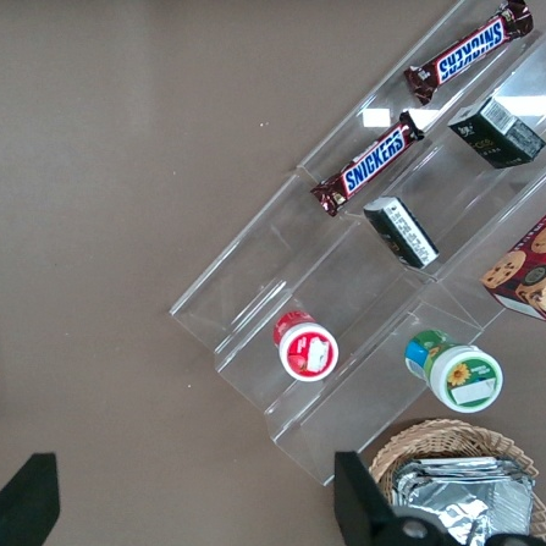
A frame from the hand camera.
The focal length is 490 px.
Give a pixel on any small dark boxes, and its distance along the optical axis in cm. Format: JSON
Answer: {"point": [401, 233], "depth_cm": 44.1}
